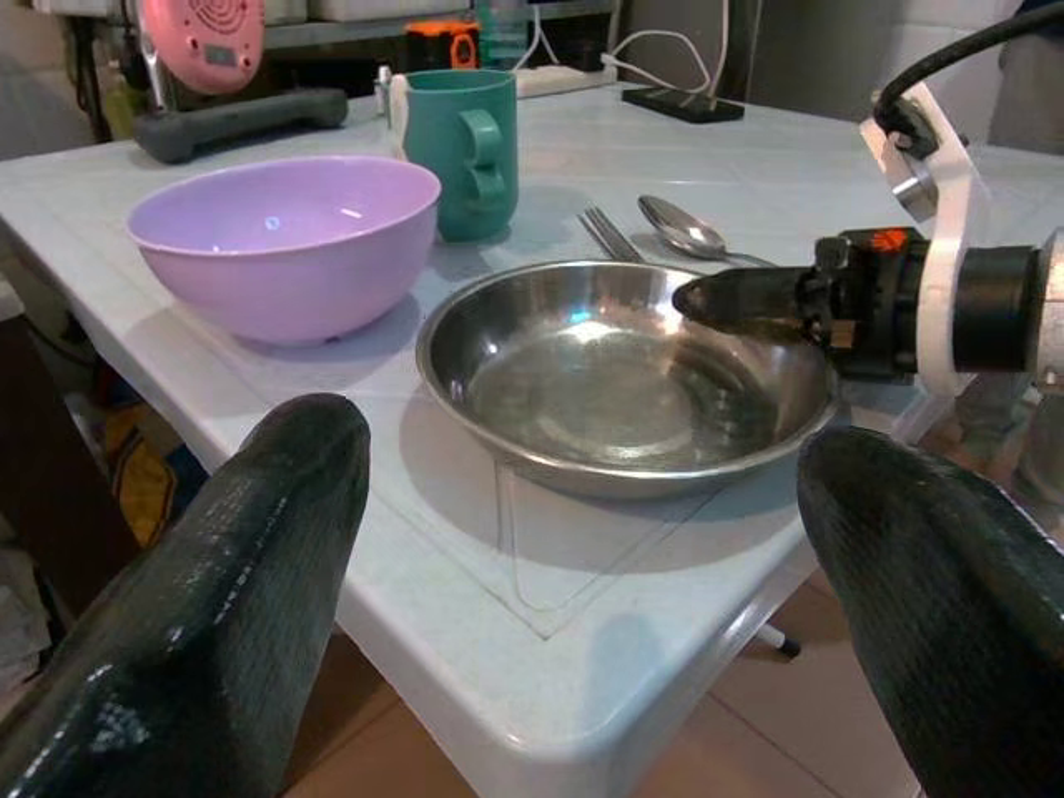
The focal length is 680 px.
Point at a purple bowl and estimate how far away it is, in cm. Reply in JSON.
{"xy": [290, 253], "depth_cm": 26.6}
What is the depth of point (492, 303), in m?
0.31
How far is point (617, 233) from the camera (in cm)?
42.4
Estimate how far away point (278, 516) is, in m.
0.07
